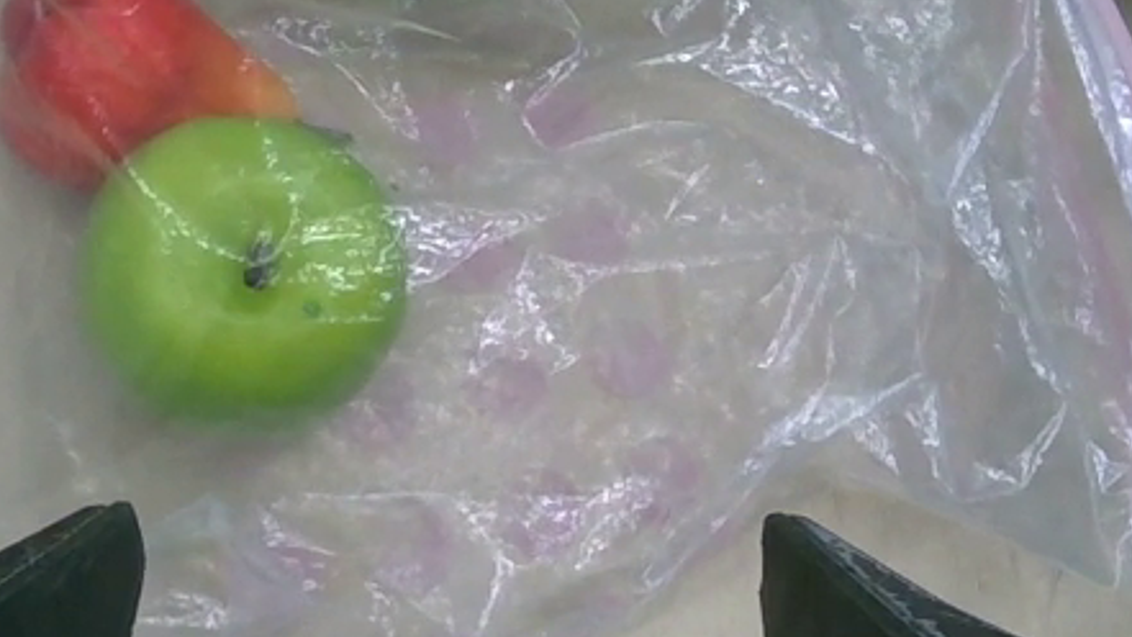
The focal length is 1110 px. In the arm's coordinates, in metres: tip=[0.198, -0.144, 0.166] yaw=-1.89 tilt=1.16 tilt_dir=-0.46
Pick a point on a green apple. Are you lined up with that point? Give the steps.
Green apple: at (242, 278)
Where the gripper would land, going straight down: (309, 602)
Error right in the picture ≈ -0.023 m
Error up in the picture ≈ 0.064 m
Picture right, in the arm's axes = (cos(yaw), sin(yaw)) = (cos(-1.89), sin(-1.89)) = (-0.314, -0.949)
Picture up, in the arm's axes = (-sin(yaw), cos(yaw)) = (0.949, -0.314)
Move = error right · picture right + error up · picture up = -0.023 · (-0.314, -0.949) + 0.064 · (0.949, -0.314) = (0.068, 0.002) m
New position = tip + move = (0.198, -0.144) + (0.068, 0.002) = (0.266, -0.142) m
Length of the move = √(0.068² + 0.002²) = 0.068 m
Lined up (within 0.02 m)? 0.068 ≥ 0.02, so no
